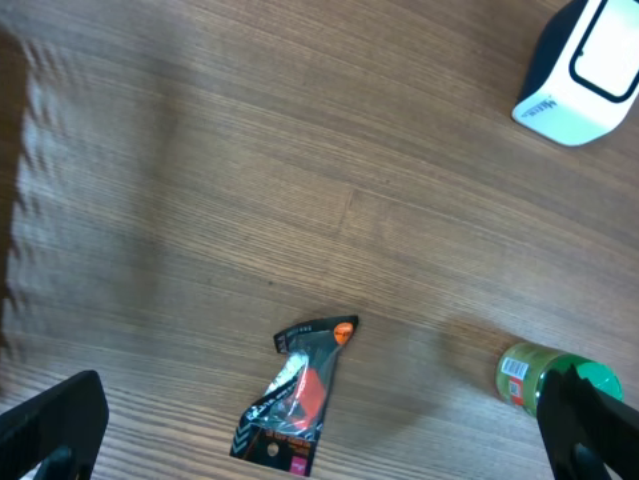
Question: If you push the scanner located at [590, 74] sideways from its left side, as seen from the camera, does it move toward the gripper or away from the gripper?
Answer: away from the gripper

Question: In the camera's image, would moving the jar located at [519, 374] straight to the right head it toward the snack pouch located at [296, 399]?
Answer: no

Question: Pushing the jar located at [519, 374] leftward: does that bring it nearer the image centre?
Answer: yes

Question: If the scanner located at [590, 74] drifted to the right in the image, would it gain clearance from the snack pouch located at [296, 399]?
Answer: yes

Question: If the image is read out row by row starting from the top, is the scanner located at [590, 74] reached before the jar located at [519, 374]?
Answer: yes

